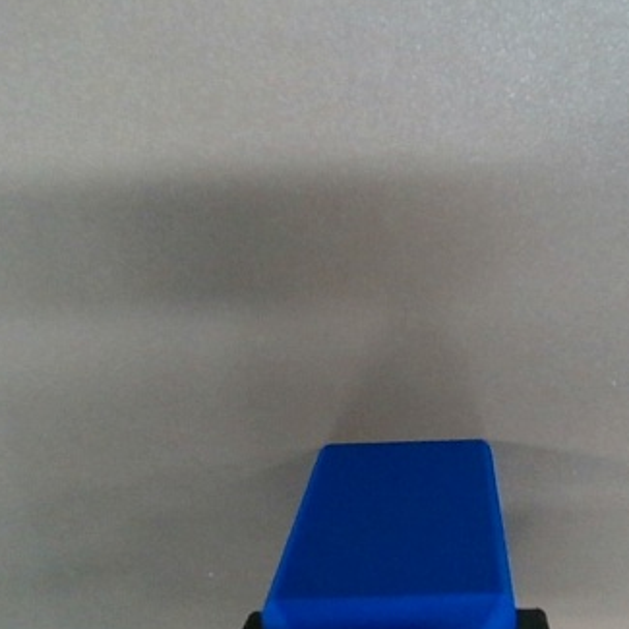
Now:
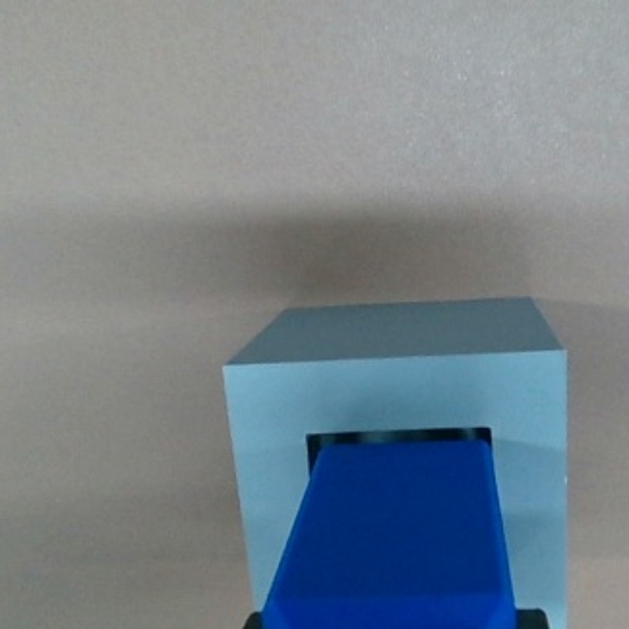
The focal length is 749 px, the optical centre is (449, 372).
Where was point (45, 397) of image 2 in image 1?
[625, 229]
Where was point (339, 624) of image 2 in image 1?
moved
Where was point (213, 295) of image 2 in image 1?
out of view
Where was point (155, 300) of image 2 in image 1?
out of view
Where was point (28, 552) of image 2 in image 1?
[558, 475]
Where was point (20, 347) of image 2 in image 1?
[599, 147]
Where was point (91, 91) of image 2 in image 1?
out of view
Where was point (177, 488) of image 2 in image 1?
out of view
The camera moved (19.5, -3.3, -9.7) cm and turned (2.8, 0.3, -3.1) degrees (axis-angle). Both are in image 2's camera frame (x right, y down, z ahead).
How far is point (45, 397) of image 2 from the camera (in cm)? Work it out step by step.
Match in image 1: (625, 229)
Lens distortion: small
Corrected for the turn = (625, 229) rotated by (-2.8, -0.3, 3.1) degrees = (626, 276)
Shift in x = 626 - 45 = 581 px
Pixels from centre = 626 - 449 = 177 px
Depth = (focal length · move right - pixels from centre · move ahead) / shift = (749 · 19.5 - 177 · (-9.7)) / 581 = (14605.5 - (-1716.9)) / 581 = 16322.4 / 581 = 28.1 cm
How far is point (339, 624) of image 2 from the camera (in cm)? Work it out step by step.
Match in image 1: it moved, so can't triangulate
Estimated depth ≈ 13.4 cm
